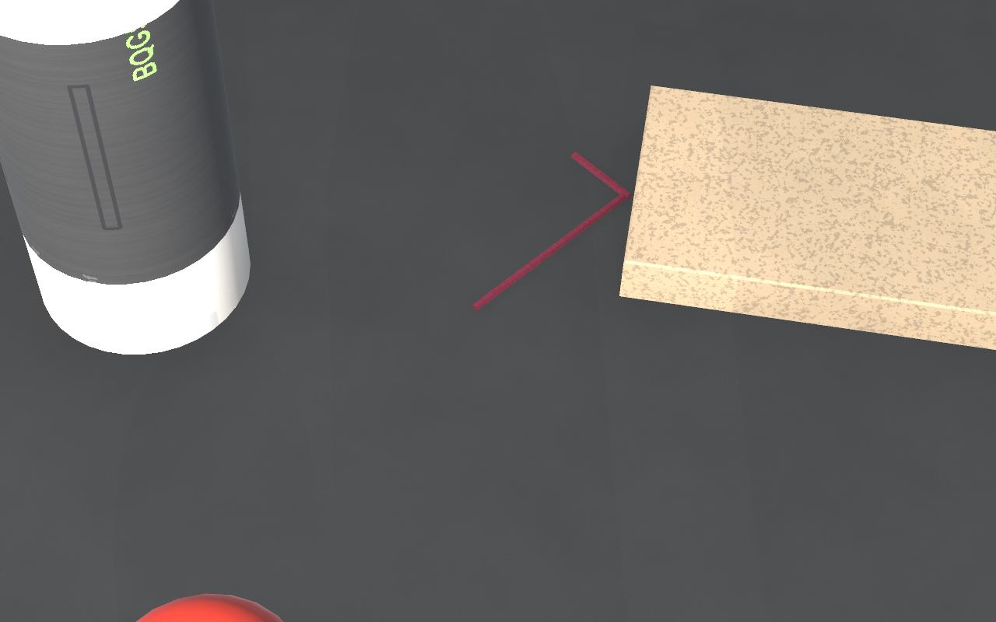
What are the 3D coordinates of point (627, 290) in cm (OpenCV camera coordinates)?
(4.7, -0.7, 62.6)

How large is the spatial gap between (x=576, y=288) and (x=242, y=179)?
0.136m

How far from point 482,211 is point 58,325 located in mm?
161

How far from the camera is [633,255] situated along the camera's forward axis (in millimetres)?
615

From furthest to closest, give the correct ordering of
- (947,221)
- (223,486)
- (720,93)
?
(720,93) → (947,221) → (223,486)

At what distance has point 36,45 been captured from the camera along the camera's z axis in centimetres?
49.1

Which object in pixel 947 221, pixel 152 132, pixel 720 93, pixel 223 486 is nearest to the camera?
pixel 152 132

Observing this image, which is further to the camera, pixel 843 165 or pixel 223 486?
pixel 843 165

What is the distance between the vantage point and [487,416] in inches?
23.52

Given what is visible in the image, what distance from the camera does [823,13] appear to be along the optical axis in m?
0.723

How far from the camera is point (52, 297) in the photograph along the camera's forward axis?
1.971 ft

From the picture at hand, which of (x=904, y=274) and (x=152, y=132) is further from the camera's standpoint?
(x=904, y=274)

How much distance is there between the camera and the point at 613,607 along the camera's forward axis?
1.817ft

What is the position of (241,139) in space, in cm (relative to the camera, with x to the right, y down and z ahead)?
(-10.0, -6.7, 67.3)

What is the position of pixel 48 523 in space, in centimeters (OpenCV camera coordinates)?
(-14.7, 7.0, 56.8)

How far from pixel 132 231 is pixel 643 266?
0.179m

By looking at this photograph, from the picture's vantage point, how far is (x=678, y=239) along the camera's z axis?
62.0cm

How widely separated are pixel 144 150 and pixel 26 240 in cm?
8.2

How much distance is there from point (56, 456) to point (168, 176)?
10.8 cm

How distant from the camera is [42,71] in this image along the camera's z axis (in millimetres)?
499

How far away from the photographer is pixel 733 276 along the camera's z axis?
0.611 m

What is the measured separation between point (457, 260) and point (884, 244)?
15.4cm
